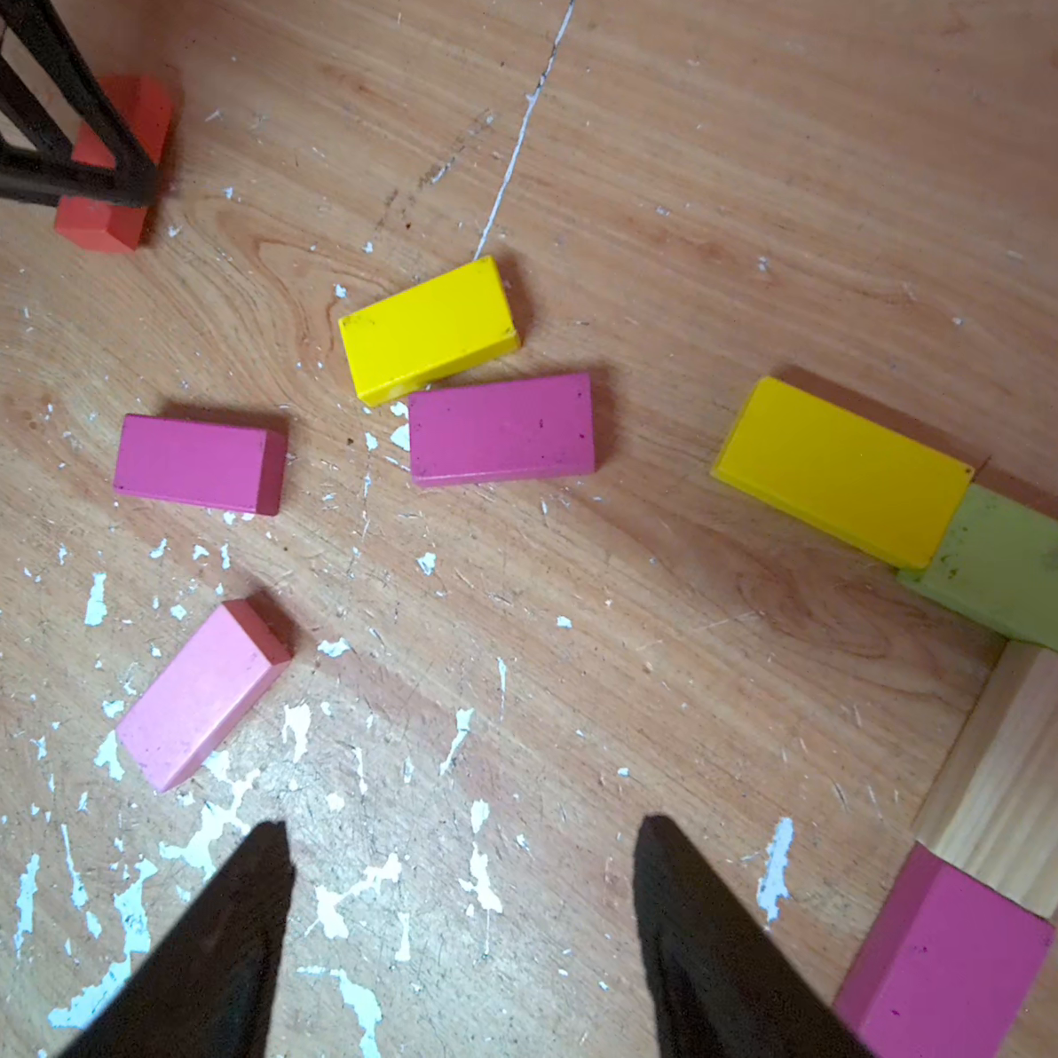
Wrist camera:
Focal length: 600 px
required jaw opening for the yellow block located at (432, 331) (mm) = 31
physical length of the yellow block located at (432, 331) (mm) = 58
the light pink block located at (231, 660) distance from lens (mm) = 211
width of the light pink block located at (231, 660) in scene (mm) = 32
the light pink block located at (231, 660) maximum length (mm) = 65
